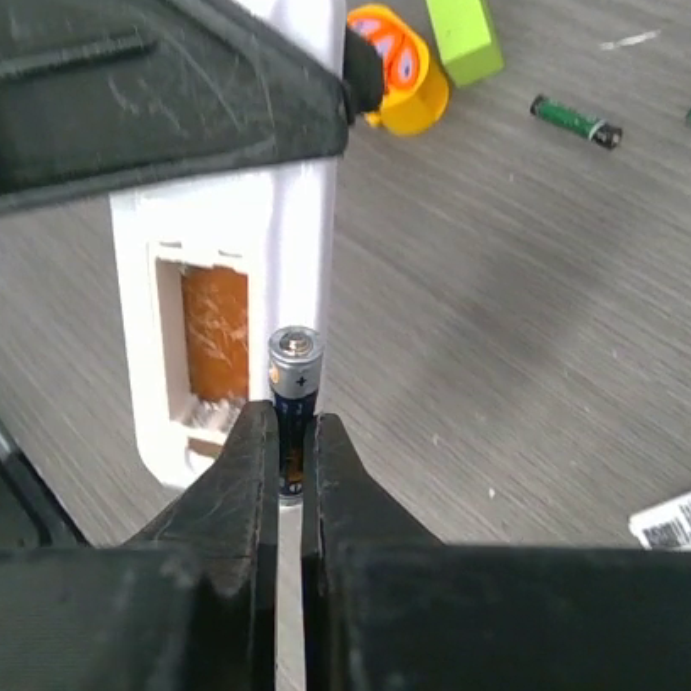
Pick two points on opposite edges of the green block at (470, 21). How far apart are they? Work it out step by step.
Real size ≈ 2.7 cm
Opposite edges: (434, 32), (491, 15)
Size in pixels = √((491 - 434)² + (32 - 15)²) = 59 px
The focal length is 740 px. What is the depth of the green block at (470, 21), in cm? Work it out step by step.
Distance = focal length × real size / size in pixels = 740 × 2.7 / 59 = 33.9 cm
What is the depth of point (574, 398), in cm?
31.1
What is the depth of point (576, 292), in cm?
32.0
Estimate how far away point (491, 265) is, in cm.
34.2
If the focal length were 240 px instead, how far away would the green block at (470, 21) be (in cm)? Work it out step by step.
Distance = focal length × real size / size in pixels = 240 × 2.7 / 59 = 11.0 cm
